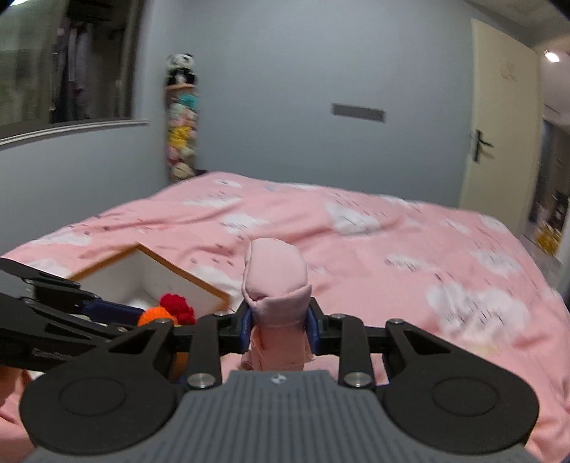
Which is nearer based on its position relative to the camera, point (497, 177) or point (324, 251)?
point (324, 251)

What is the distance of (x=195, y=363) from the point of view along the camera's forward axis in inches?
2.47

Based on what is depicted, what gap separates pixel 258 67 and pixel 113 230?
6.318 feet

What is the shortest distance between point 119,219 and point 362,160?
1.825 meters

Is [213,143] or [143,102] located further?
[213,143]

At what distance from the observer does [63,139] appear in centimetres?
112.2

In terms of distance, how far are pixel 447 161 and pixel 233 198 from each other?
179.2 cm

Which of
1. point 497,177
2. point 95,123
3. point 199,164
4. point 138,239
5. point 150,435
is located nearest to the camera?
point 150,435

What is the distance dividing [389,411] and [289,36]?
2.452 meters

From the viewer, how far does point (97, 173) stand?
1.483 meters

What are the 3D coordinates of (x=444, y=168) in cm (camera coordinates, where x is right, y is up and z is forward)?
(133.1, 57.7, 182.1)

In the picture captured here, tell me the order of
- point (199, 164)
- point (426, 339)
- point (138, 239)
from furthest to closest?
point (199, 164), point (138, 239), point (426, 339)

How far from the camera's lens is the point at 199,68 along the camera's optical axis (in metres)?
1.979

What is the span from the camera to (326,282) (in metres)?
0.528

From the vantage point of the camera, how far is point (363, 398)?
0.047 meters

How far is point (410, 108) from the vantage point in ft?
5.791

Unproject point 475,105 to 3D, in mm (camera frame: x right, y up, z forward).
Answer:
(1572, 1078, 1509)

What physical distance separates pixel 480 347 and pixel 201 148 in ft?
8.027

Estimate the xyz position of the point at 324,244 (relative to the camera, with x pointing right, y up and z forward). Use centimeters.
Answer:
(12.7, -1.4, 76.1)

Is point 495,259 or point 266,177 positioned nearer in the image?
point 495,259

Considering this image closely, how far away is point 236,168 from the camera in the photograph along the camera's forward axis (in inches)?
89.64

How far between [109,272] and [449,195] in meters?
2.285

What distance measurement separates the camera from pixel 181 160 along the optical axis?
2.206 metres
